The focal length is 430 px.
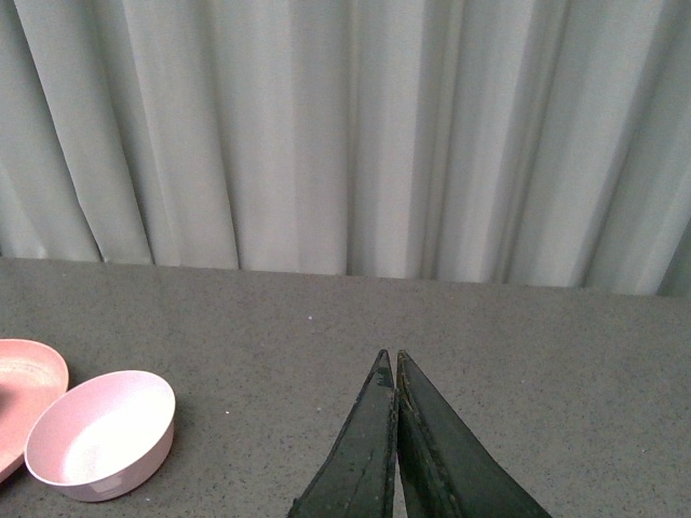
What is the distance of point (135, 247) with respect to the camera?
687 mm

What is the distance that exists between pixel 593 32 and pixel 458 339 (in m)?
0.413

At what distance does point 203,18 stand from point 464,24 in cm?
32.1

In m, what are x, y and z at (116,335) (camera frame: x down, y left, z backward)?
(0.093, 0.300, -0.558)

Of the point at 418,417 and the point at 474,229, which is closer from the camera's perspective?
the point at 418,417

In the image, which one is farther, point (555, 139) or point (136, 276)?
point (136, 276)

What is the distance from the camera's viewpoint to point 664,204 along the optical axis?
1.950ft

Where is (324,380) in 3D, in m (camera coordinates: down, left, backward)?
(0.133, 0.025, -0.490)

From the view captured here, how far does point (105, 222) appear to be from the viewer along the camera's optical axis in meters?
0.653

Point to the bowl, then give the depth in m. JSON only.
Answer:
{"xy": [103, 433], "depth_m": 0.414}

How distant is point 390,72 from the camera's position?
537 millimetres

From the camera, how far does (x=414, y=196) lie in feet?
2.042

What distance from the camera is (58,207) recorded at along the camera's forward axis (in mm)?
653

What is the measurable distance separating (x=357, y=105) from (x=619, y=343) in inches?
18.38

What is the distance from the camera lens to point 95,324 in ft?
1.894

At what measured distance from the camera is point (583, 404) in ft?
1.522

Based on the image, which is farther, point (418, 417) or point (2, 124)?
point (2, 124)

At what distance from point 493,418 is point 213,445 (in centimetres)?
28.5
